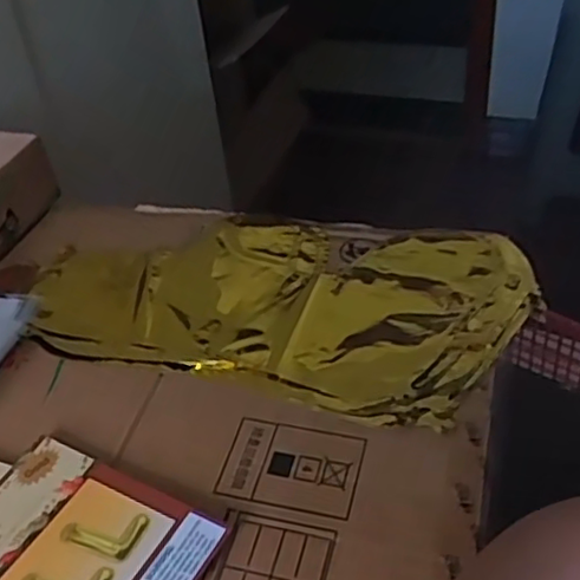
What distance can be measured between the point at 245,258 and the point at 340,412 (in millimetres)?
209

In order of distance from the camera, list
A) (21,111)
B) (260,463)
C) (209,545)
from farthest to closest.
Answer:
(21,111)
(260,463)
(209,545)

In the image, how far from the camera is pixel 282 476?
51.5cm

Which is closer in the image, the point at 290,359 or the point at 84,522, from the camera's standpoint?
the point at 84,522

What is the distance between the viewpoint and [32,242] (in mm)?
761

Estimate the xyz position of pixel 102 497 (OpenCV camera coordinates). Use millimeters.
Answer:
(-124, 138, 497)

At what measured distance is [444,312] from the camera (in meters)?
0.640

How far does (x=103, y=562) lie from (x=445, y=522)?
21.7cm

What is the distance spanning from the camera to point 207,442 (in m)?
0.539

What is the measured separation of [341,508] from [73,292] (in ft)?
1.152

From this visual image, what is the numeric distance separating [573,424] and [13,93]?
2.814 ft

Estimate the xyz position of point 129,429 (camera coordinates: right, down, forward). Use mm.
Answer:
(-117, 102, 549)

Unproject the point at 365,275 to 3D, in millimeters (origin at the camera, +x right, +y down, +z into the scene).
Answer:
(68, -13, 679)

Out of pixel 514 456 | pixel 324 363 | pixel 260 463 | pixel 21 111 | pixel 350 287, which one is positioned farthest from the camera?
pixel 21 111

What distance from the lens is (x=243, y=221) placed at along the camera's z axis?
0.773m

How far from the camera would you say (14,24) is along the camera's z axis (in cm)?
95.3

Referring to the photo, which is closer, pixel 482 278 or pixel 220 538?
pixel 220 538

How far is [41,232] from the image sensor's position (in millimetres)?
782

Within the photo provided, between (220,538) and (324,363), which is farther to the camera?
(324,363)

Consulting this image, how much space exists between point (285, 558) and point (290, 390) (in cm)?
14.1

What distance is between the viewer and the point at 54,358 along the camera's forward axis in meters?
0.620

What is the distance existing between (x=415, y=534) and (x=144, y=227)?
434 millimetres

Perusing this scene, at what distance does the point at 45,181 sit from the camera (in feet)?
2.641
